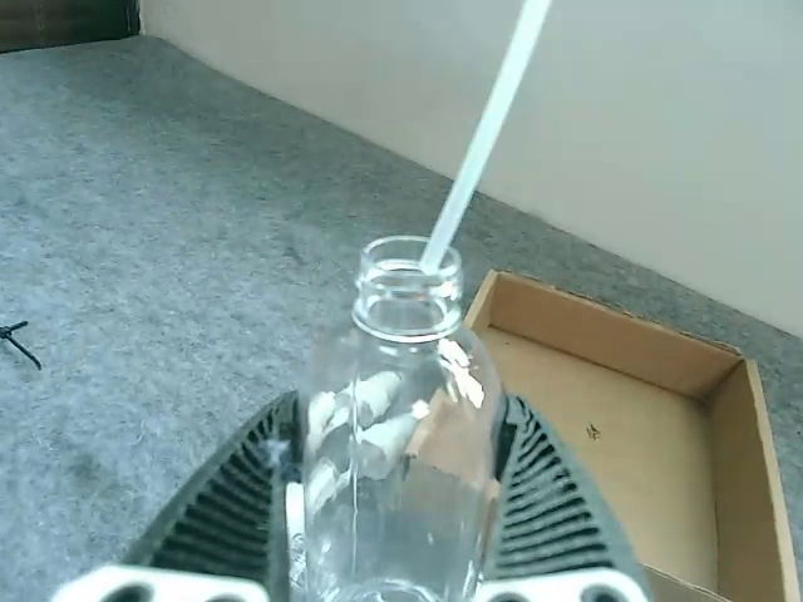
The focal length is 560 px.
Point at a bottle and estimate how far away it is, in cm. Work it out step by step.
Pixel: (403, 389)
Edge pixels: (304, 418), (498, 418)
Size in the image = 498 - 304 = 194 px
True size ≈ 4.0 cm
Distance = focal length × true size / size in the image = 560 × 4.0 / 194 = 11.5 cm
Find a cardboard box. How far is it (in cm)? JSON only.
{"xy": [659, 408], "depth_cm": 32.8}
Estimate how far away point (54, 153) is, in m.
0.433
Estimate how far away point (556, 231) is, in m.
0.470
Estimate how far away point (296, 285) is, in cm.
36.0
